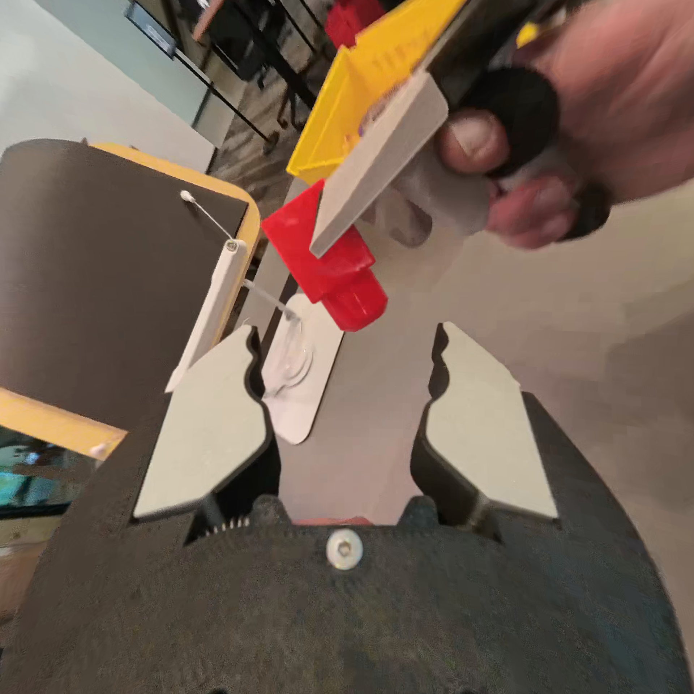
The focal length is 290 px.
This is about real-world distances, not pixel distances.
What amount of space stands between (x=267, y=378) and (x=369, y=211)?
401 millimetres

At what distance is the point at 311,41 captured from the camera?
111.89 inches

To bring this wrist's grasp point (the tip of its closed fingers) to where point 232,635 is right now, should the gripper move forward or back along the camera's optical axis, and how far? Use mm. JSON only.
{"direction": "back", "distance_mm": 102}

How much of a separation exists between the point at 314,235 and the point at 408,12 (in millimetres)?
473

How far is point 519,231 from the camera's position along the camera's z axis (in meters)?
0.16

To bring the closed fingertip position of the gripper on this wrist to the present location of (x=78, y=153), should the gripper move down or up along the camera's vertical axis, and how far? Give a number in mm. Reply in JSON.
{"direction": "up", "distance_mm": 216}

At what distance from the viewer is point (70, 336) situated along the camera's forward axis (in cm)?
31.7

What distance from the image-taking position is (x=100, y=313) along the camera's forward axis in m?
0.32

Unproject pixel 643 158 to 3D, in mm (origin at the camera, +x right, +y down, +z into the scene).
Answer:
(131, -83, 128)

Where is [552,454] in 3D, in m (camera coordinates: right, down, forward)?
(0.048, 0.025, 0.069)

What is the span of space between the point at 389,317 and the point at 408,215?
0.22 meters

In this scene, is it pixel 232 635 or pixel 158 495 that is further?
pixel 158 495

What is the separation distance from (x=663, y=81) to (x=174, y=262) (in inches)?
14.95

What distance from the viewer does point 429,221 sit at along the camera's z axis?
0.543 ft

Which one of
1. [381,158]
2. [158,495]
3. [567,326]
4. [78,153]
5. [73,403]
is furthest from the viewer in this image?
[78,153]

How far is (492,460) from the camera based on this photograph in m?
0.07

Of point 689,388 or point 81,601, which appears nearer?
point 81,601

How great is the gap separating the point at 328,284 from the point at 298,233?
0.072ft

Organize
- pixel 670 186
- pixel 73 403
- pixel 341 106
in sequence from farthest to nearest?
pixel 341 106 → pixel 73 403 → pixel 670 186

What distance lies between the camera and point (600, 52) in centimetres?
9.7

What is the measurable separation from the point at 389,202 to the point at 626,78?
3.70 inches

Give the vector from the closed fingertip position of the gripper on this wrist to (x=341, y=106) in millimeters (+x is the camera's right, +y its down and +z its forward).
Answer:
(-9, -385, 337)

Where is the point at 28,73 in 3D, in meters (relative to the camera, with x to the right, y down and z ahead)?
(-3.180, -2.736, 2.909)

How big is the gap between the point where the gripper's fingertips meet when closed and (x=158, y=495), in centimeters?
10.0

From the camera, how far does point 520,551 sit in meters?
0.05

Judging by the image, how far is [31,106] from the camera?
2959 mm

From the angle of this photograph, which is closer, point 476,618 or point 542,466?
point 476,618
